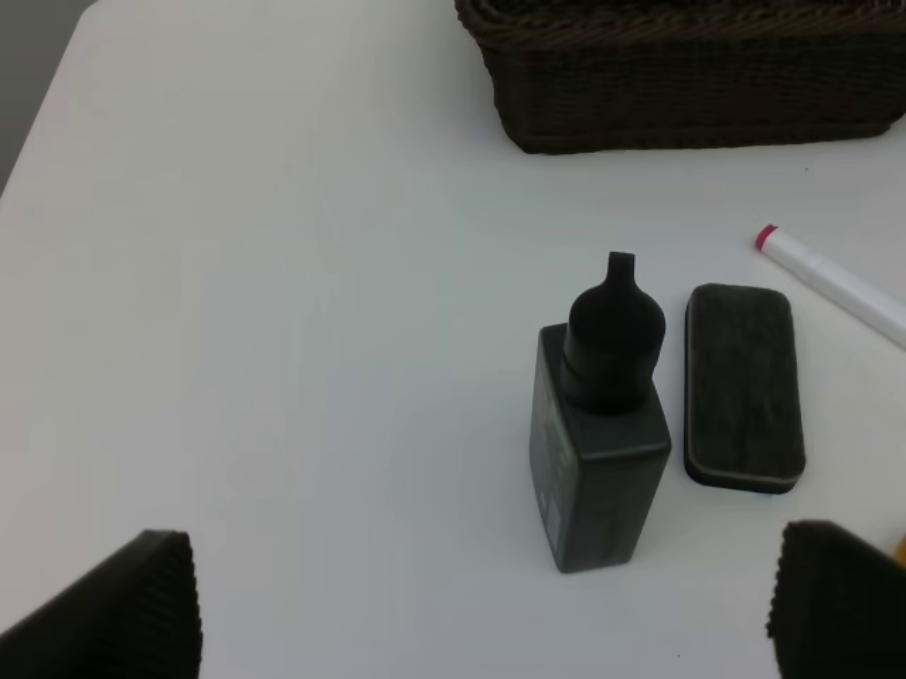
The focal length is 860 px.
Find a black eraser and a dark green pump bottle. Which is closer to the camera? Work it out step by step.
Black eraser: pixel (743, 386), depth ≈ 40.8 cm
Dark green pump bottle: pixel (602, 426), depth ≈ 30.0 cm
Depths: 30.0 < 40.8
Closer to the camera: dark green pump bottle
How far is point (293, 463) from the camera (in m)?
0.415
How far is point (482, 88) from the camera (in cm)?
57.4
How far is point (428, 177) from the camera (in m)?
0.527
